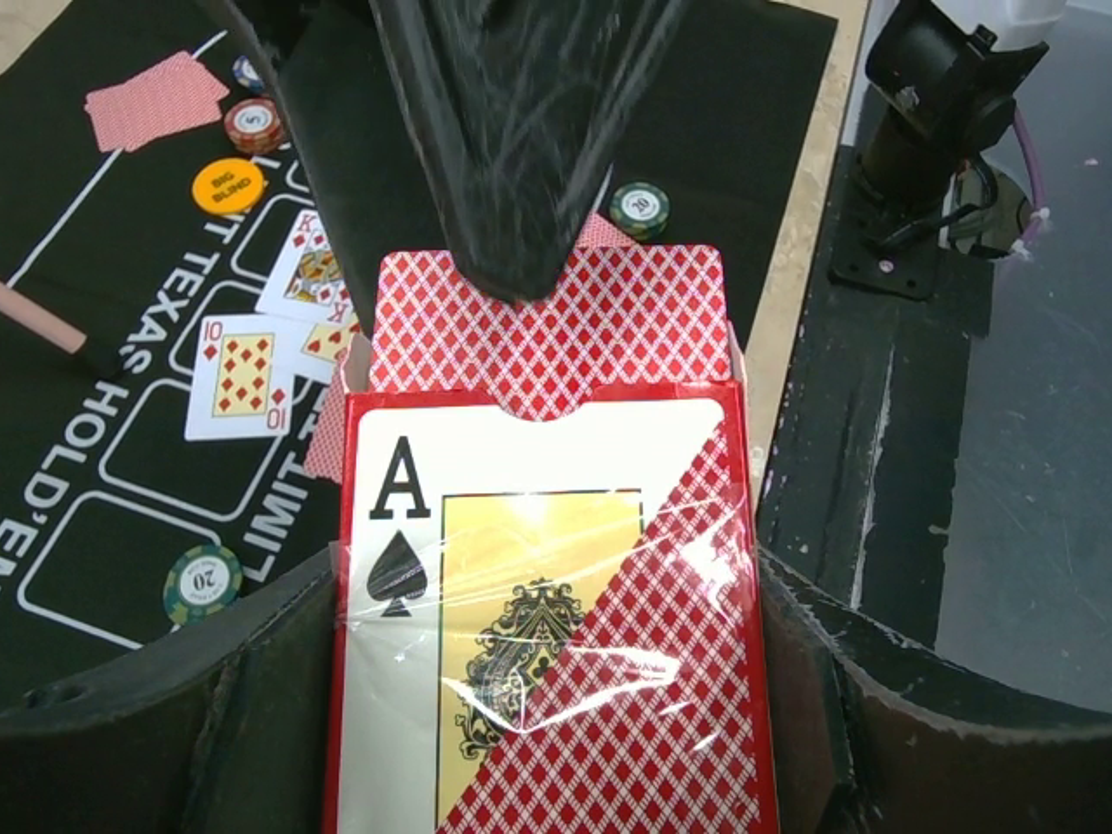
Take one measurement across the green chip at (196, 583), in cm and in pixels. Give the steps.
True span ≈ 4.3 cm
Edges: (164, 600), (239, 563)
Apparent span = √((239 − 164)² + (600 − 563)²) = 84 px
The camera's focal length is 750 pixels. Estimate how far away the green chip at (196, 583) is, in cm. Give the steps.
Distance from the camera = focal length × true span ÷ apparent span = 750 × 4.3 ÷ 84 = 38.4 cm
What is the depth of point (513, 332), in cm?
12.4
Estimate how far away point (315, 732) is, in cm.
9.8
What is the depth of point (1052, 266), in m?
0.526
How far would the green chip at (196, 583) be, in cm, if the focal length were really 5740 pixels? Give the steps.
Distance from the camera = focal length × true span ÷ apparent span = 5740 × 4.3 ÷ 84 = 293.8 cm
